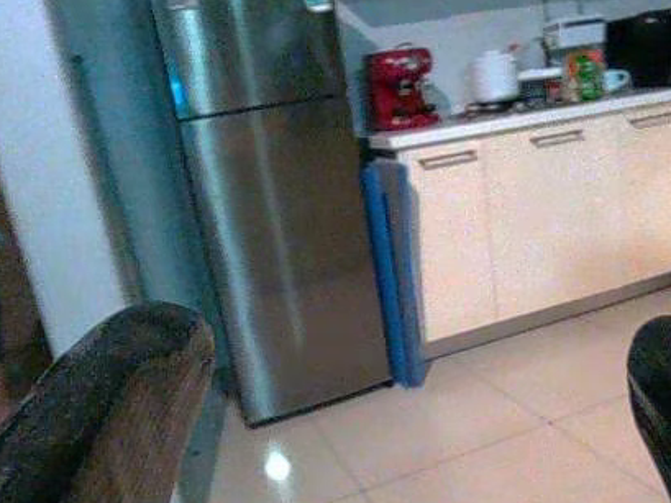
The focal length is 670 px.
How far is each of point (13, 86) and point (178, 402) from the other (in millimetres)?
1071

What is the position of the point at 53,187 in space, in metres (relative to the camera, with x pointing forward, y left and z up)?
(1.060, 0.439, 0.098)

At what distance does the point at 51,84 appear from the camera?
103.4cm

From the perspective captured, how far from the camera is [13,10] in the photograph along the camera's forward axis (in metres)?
1.003

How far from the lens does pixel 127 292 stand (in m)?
1.145

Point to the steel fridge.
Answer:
(251, 154)

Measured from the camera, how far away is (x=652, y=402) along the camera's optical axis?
9.3 centimetres

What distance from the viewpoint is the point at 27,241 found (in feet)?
3.487

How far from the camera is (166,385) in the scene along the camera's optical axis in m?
0.083

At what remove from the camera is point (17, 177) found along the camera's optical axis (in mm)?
1043

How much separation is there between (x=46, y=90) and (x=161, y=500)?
107.0 centimetres

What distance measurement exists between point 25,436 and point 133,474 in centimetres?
1.4

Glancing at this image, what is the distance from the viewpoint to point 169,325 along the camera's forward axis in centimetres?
8.9

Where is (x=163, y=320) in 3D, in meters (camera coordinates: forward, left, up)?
(0.090, 0.023, -0.009)
